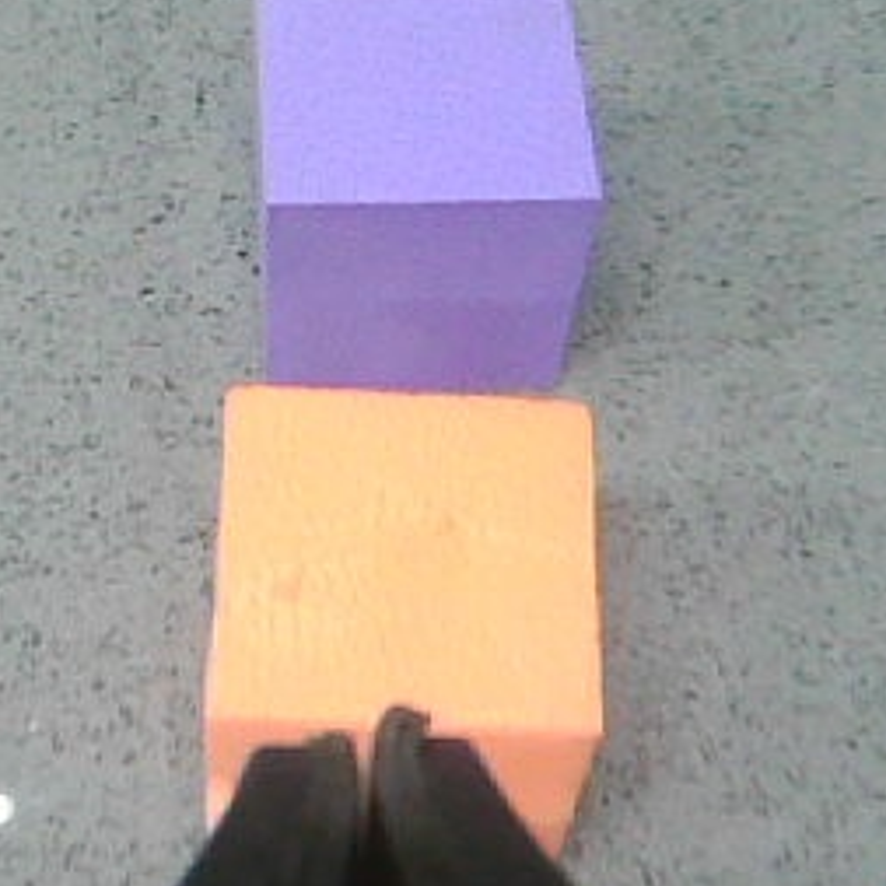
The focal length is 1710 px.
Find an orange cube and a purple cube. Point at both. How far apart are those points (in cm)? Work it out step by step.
Orange cube: pixel (407, 537), depth ≈ 26.5 cm
Purple cube: pixel (421, 124), depth ≈ 31.4 cm
Offset across the image ≈ 7.4 cm
Depth offset = 31.4 - 26.5 = 4.9 cm
Straight-line distance = √(offset across the image² + depth offset²) = √(7.4² + 4.9²) = 8.9 cm
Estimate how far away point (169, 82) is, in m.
0.40
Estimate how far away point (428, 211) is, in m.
0.31
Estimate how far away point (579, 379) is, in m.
0.36
